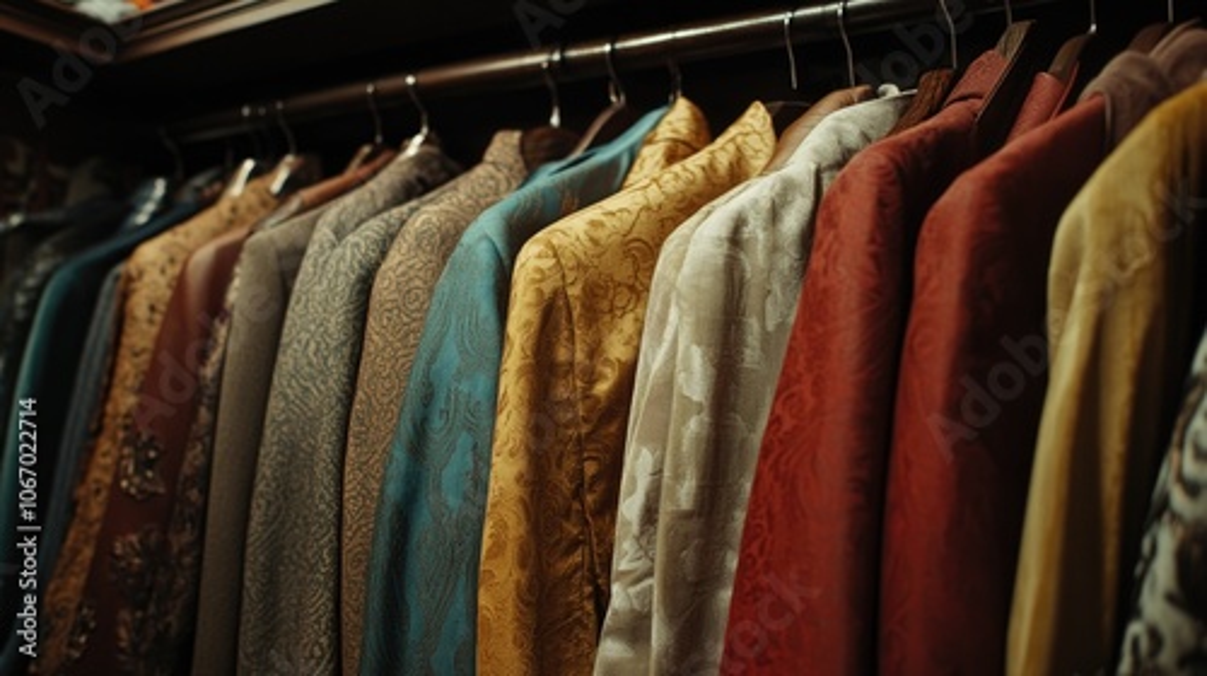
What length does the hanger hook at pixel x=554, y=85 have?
0.10 m
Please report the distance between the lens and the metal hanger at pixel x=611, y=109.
1.65 m
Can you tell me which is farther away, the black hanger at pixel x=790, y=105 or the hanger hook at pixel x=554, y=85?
the hanger hook
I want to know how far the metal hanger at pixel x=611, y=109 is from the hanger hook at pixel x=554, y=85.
0.13 m
